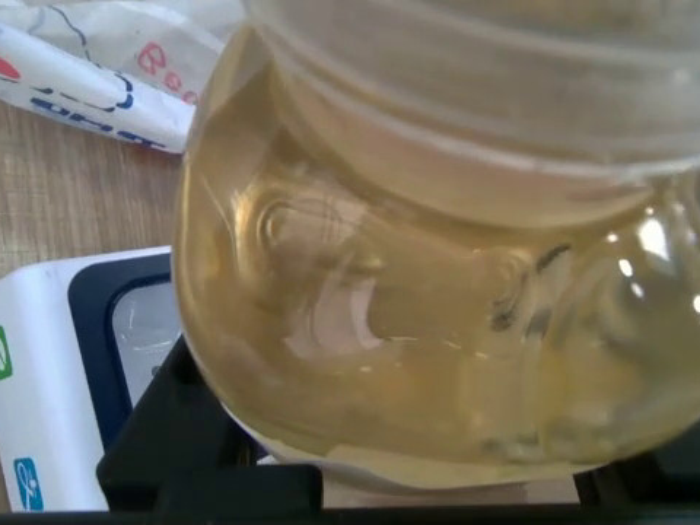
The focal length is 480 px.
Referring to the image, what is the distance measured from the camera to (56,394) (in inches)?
5.81

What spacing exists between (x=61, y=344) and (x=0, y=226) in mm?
80

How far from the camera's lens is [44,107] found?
0.629ft

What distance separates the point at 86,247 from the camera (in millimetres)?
218

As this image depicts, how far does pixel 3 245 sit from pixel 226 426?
17.3 centimetres

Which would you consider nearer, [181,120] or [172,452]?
[172,452]

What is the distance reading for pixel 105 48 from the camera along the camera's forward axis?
0.241 metres

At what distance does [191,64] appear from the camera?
284 mm

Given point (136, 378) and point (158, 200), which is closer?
point (136, 378)

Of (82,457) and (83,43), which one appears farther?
(83,43)

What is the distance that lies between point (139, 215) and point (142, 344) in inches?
3.87

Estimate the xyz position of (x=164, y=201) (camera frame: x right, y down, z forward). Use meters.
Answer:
(-0.098, -0.032, 0.252)

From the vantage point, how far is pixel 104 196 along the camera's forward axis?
0.230 m

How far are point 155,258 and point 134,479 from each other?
0.120 m

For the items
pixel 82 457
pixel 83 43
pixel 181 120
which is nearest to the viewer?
pixel 82 457

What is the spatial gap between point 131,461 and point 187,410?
0.035 feet

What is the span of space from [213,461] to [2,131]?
20.5 cm

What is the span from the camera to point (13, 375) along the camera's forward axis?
0.516 feet

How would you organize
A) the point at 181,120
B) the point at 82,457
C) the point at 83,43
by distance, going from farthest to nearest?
the point at 83,43, the point at 181,120, the point at 82,457

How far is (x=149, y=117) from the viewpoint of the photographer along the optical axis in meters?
0.175

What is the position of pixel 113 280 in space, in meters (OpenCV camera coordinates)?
(-0.081, 0.006, 0.164)

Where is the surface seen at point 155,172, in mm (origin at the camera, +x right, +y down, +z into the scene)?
(-103, -48, 252)

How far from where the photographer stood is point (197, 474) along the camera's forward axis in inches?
2.64
